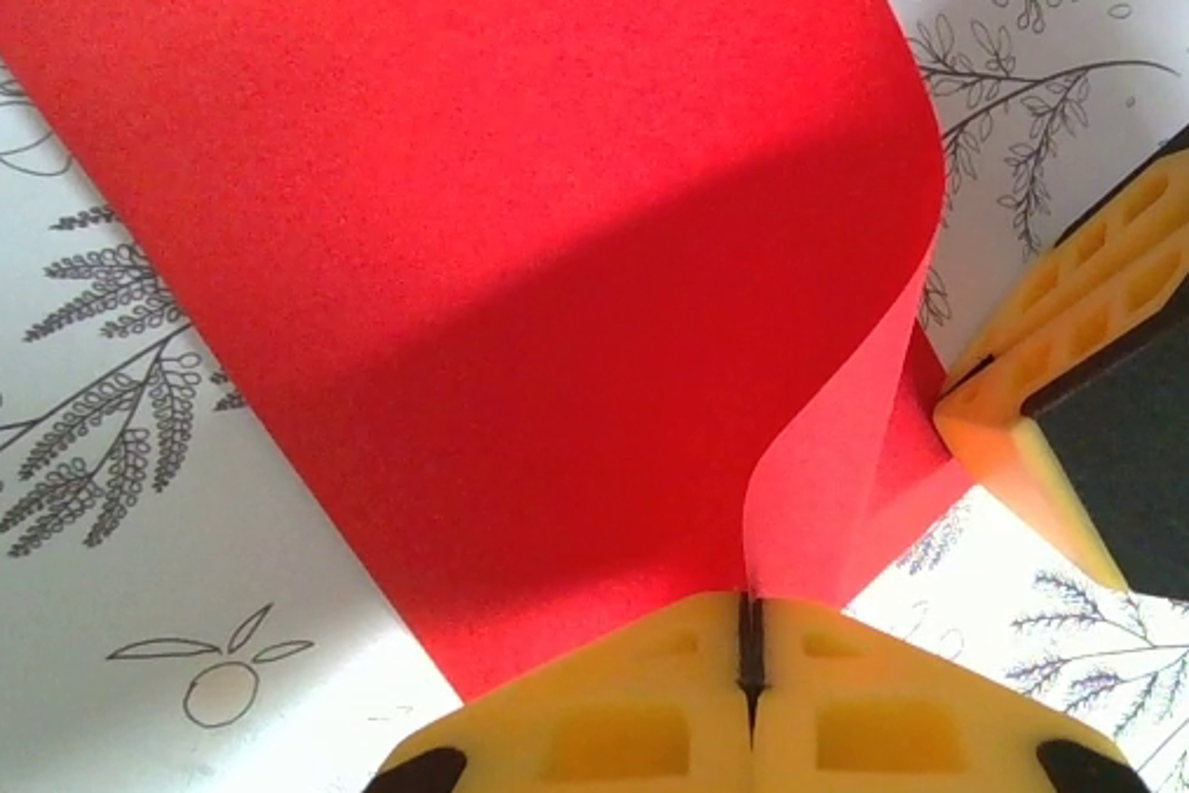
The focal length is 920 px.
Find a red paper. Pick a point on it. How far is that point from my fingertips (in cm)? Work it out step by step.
Where the fingertips would meet: pixel (750, 643), depth ≈ 9.4 cm
Red paper: pixel (481, 71), depth ≈ 13.4 cm
Ahead = object depth − fingertip depth = 13.4 − 9.4 = 4.0 cm
Right of the fingertips ≈ -3.9 cm
Down from the fingertips ≈ -6.9 cm
Distance = √(ahead² + right² + down²) = √(4.0² + (-3.9)² + (-6.9)²) = 8.9 cm
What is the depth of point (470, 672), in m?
0.13
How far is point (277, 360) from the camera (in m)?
0.12
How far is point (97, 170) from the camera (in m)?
0.11
